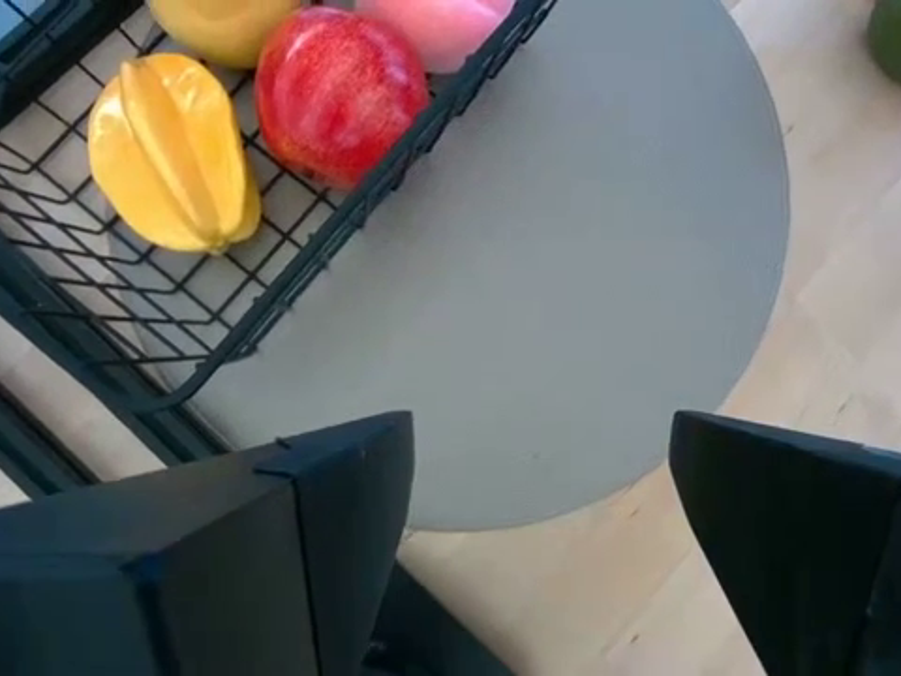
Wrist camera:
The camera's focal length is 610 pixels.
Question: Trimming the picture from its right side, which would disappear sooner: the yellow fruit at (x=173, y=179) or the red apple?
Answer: the red apple

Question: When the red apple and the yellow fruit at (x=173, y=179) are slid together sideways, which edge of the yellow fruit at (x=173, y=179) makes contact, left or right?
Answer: right

